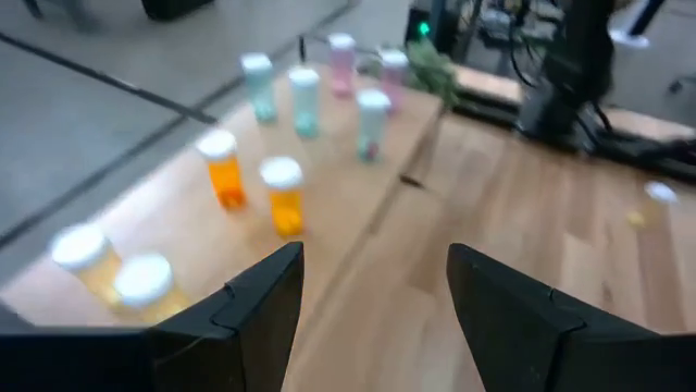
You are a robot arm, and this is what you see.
To narrow the gap between the pink bottle @ column 342, row 43 and the white cap @ column 144, row 282 by nudging only the white cap @ column 144, row 282, which side of the white cap @ column 144, row 282 do you touch, right or left, in the camera's view? -> Left
Knock the pink bottle @ column 342, row 43 into the white cap @ column 144, row 282: which way does the white cap @ column 144, row 282 go on camera, right or left? -> Left
Is it true that the pink bottle @ column 342, row 43 is closer to the camera than the white cap @ column 144, row 282? -> No
Applying a synthetic depth-of-field filter focused right near the lens, which would lose less detail, the white cap @ column 144, row 282 or the pink bottle @ column 342, row 43? -> The white cap
After a quarter turn clockwise of the image, which of the pink bottle @ column 342, row 43 or the white cap @ column 144, row 282 lies closer to the left edge? -> The white cap
